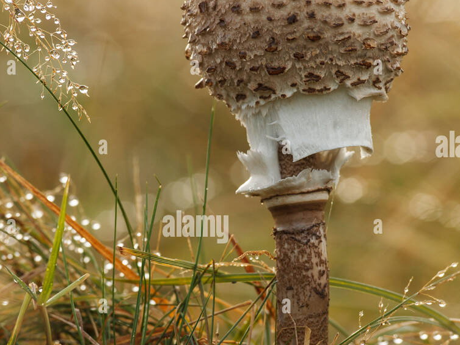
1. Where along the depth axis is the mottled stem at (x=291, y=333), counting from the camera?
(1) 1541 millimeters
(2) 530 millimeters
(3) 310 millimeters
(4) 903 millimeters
3
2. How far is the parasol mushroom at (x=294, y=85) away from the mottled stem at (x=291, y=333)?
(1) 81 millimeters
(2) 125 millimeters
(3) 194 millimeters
1
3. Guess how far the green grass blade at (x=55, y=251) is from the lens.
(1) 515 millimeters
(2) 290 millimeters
2
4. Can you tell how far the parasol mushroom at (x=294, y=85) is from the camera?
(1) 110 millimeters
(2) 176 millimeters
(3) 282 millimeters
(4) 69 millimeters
3
